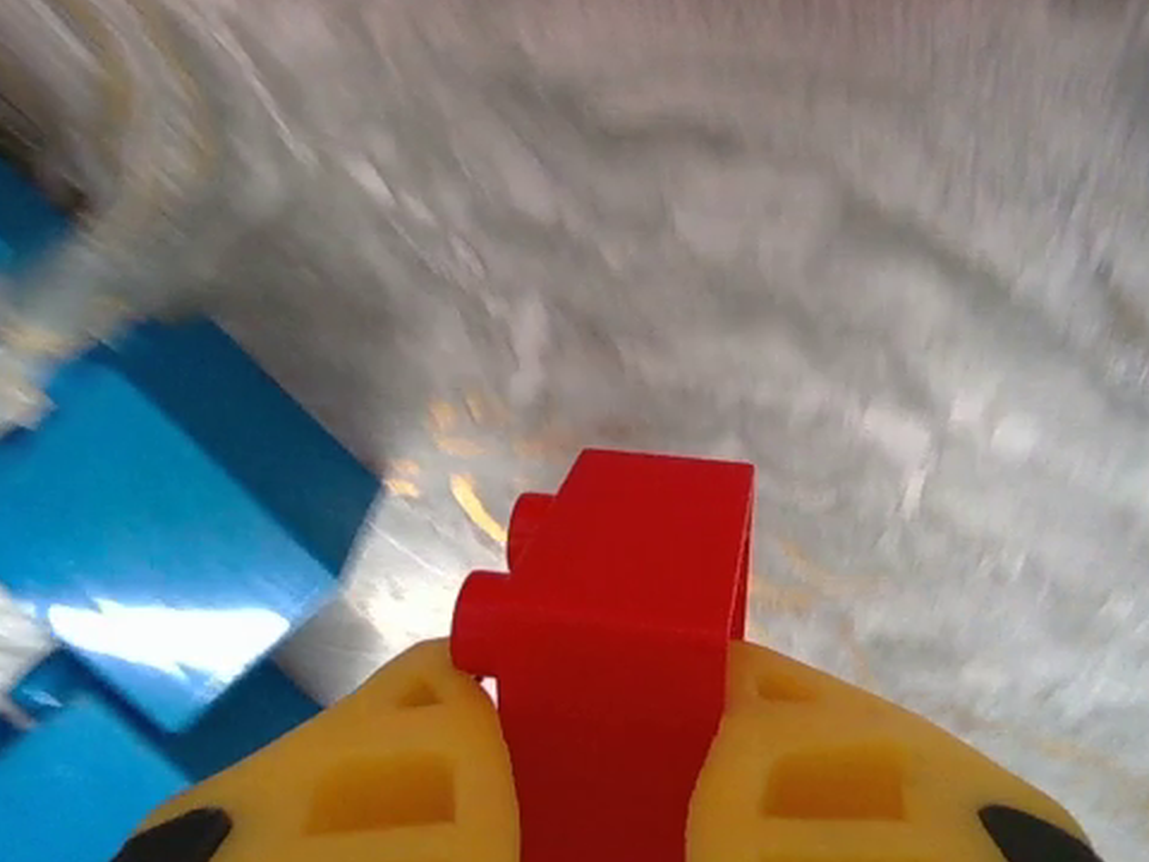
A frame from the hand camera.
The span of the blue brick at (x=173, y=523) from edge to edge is 4 cm.
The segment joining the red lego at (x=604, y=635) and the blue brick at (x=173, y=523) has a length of 6 cm.
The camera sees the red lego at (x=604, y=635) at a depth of 8 cm.
